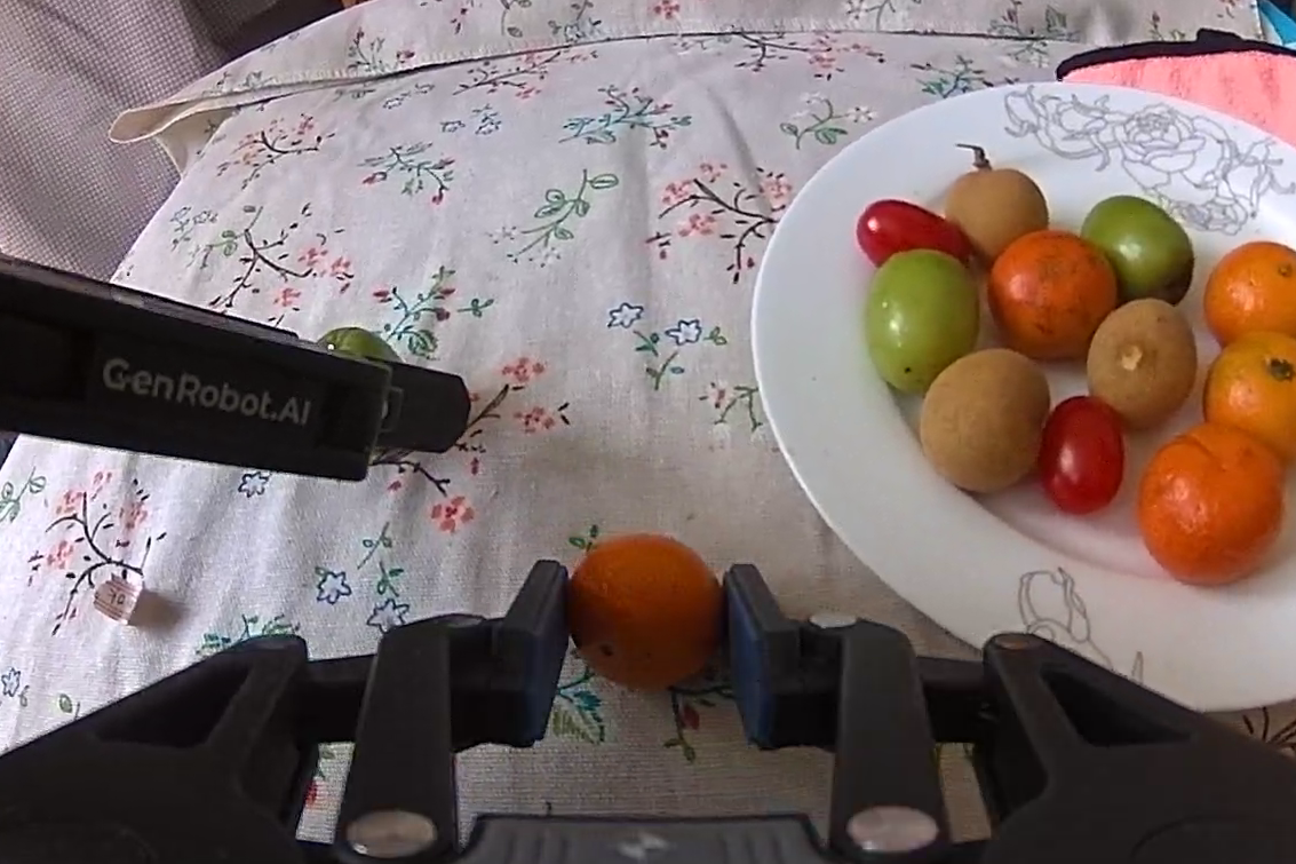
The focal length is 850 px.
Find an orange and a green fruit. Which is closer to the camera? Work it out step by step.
Orange: at (642, 596), depth ≈ 12.8 cm
Green fruit: at (922, 298), depth ≈ 18.2 cm
Comparison: 12.8 < 18.2
Closer: orange
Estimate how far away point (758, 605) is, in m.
0.113
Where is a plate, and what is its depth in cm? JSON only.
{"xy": [1157, 152], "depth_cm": 22.3}
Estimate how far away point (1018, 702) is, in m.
0.074
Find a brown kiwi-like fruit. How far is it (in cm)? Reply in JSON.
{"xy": [985, 411], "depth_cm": 16.0}
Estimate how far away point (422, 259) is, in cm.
26.9
